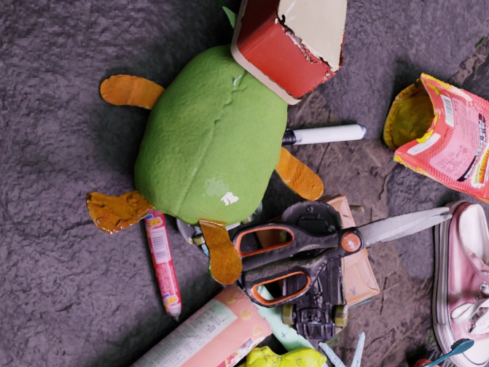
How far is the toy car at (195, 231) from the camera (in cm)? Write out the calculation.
Endpoints: (176, 228), (262, 213)
Real size ~ 8.8 cm
Size in the image = sqrt((262 - 176)**2 + (228 - 213)**2) = 87 px
Focal length ~ 670 px
Distance = focal length * real size / size in the image = 670 * 8.8 / 87 = 67.8 cm
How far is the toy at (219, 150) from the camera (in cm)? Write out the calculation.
Endpoints: (221, 45), (222, 284)
Real size ~ 22.4 cm
Size in the image = sqrt((222 - 221)**2 + (284 - 45)**2) = 239 px
Distance = focal length * real size / size in the image = 670 * 22.4 / 239 = 62.8 cm
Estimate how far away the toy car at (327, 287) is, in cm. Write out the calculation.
Endpoints: (308, 202), (314, 343)
Real size ~ 14.9 cm
Size in the image = sqrt((314 - 308)**2 + (343 - 202)**2) = 141 px
Distance = focal length * real size / size in the image = 670 * 14.9 / 141 = 70.8 cm
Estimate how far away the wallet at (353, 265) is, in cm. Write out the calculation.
Endpoints: (323, 197), (376, 295)
Real size ~ 12.6 cm
Size in the image = sqrt((376 - 323)**2 + (295 - 197)**2) = 111 px
Distance = focal length * real size / size in the image = 670 * 12.6 / 111 = 76.1 cm
